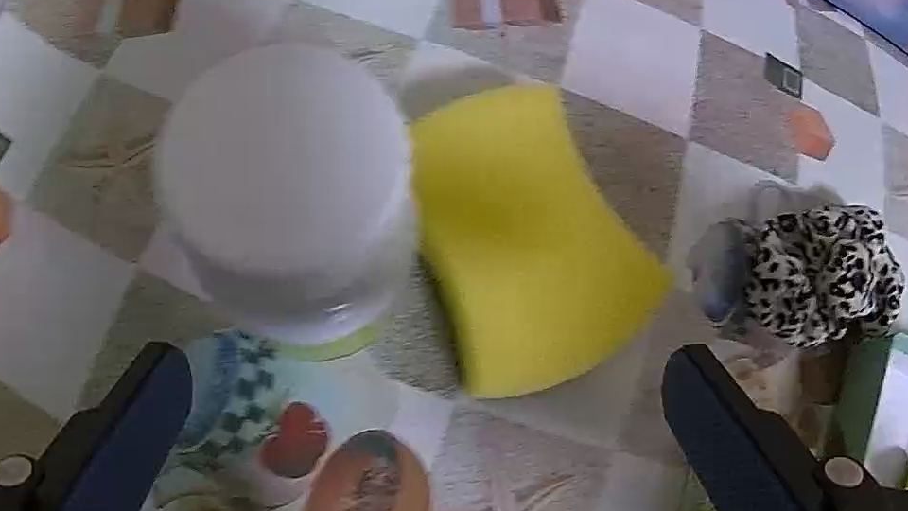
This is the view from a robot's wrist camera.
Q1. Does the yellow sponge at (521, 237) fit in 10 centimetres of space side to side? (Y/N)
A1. Y

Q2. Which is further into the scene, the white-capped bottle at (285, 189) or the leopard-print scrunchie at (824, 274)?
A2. the leopard-print scrunchie

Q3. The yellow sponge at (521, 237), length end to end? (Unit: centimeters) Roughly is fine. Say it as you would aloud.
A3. ten centimetres

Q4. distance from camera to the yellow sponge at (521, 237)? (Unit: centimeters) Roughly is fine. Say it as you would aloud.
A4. eighteen centimetres

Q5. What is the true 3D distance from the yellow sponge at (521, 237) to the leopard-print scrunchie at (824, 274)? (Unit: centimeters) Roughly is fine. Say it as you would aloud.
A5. twelve centimetres

